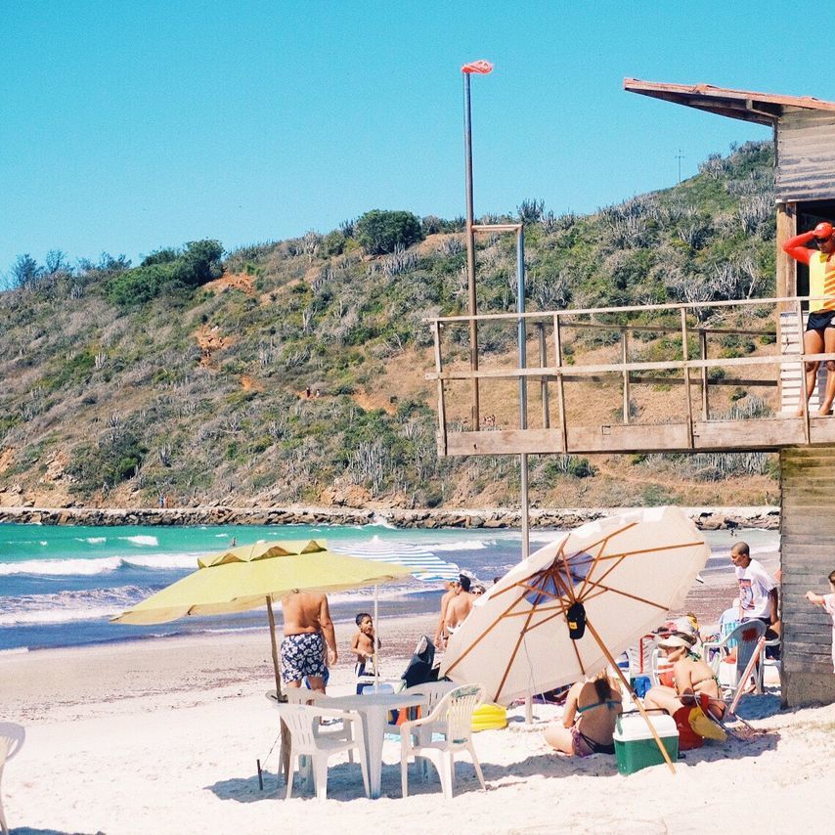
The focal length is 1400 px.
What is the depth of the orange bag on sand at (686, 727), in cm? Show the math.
Opposite edges: (683, 706), (692, 749)
True size ≈ 35.3 cm
Size in pixels = √((692 − 683)² + (749 − 706)²) = 44 px
Depth = focal length × true size / size in pixels = 1400 × 35.3 / 44 = 1123.2 cm
